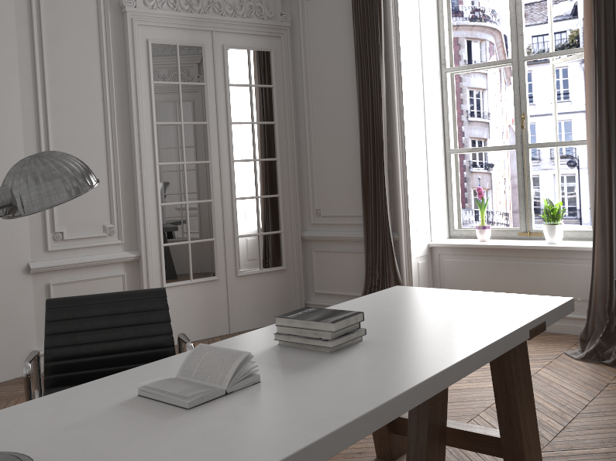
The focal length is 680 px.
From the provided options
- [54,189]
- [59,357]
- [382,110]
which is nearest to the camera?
[54,189]

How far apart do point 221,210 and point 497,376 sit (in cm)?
357

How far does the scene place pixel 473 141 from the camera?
29.1 feet

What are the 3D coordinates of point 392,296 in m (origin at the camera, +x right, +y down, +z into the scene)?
(0.40, 0.31, 3.30)

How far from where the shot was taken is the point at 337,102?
610 centimetres

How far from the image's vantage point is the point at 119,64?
538cm

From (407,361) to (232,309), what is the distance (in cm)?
396

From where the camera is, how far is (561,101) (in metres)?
8.31

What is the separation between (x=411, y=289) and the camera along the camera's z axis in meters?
3.46

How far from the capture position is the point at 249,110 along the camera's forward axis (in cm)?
605

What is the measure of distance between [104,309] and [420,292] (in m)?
1.49

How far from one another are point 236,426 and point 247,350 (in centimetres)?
74

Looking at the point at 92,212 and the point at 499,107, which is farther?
the point at 499,107

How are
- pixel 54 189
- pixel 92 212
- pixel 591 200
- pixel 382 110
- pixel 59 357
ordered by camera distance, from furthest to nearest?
pixel 382 110 → pixel 92 212 → pixel 591 200 → pixel 59 357 → pixel 54 189

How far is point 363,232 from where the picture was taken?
592 centimetres

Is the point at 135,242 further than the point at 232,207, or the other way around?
the point at 232,207

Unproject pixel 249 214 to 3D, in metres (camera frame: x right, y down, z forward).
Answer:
(-0.52, -0.14, 6.09)

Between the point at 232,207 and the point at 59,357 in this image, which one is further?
the point at 232,207

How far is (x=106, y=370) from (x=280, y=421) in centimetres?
123

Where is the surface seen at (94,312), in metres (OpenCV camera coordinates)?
(-0.85, 0.33, 2.74)

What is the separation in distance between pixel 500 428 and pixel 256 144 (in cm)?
384

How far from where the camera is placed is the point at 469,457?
3253 mm

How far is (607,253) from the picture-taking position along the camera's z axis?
4690 millimetres
